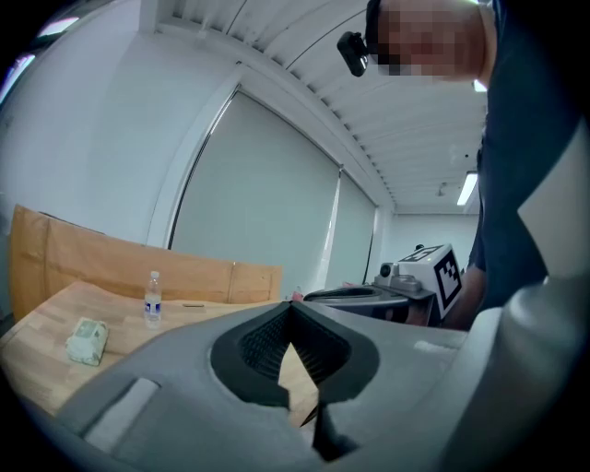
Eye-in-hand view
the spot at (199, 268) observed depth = 0.7 meters.
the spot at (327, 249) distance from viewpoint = 1.9 meters.
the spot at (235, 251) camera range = 1.1 meters.
